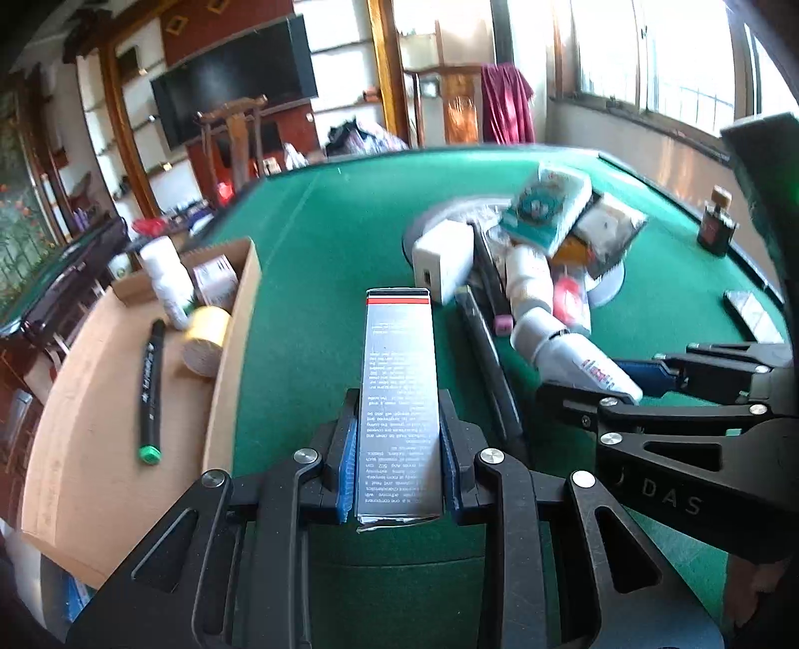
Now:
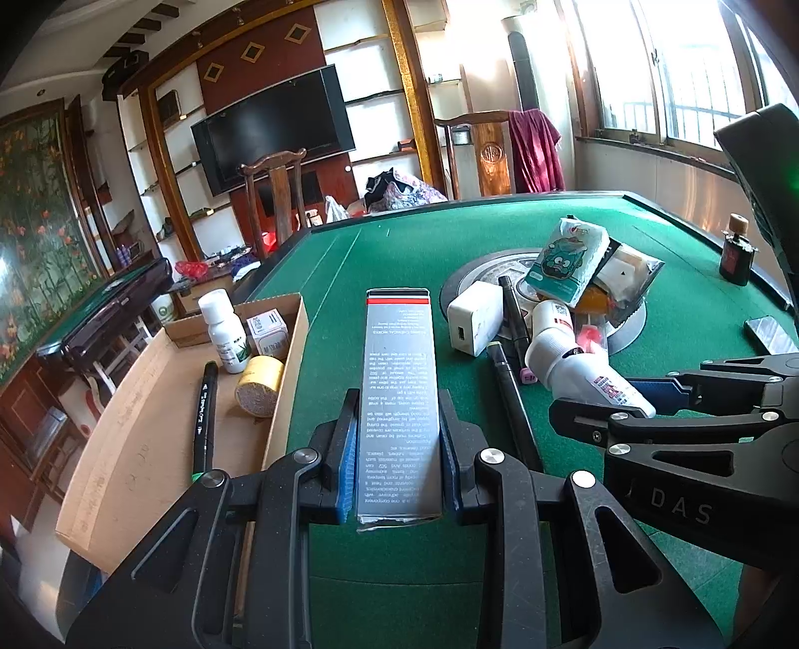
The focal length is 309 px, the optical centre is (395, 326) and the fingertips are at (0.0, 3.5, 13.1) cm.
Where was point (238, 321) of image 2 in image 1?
[185, 272]
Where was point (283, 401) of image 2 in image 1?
[231, 358]
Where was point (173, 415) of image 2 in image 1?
[120, 382]
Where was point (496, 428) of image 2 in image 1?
[470, 386]
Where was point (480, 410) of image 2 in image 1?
[451, 365]
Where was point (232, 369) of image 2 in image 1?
[179, 326]
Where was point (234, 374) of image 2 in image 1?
[182, 331]
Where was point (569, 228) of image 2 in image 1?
[547, 174]
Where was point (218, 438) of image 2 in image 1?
[165, 404]
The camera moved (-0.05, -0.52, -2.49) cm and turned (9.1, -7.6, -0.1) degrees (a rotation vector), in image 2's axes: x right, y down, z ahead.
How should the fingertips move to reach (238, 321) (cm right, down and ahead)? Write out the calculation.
Match in image 1: (185, 272)
Lens distortion: too large to triangulate
Depth ≈ 26.5 cm
Right of the camera ≈ -14.8 cm
Down from the camera ≈ -0.5 cm
Offset = (right, down, depth) - fingertips = (-14.8, -0.5, 26.5) - (0.0, 3.5, 13.1) = (-14.8, -4.0, 13.4) cm
Between the fingers? no
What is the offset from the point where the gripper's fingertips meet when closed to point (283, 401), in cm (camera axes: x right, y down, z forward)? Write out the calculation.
Match in image 1: (231, 358)
Lens distortion: too large to triangulate
Depth ≈ 20.5 cm
Right of the camera ≈ -8.0 cm
Down from the camera ≈ 5.3 cm
Offset = (right, down, depth) - fingertips = (-8.0, 5.3, 20.5) - (0.0, 3.5, 13.1) = (-8.0, 1.8, 7.4) cm
Between the fingers? no
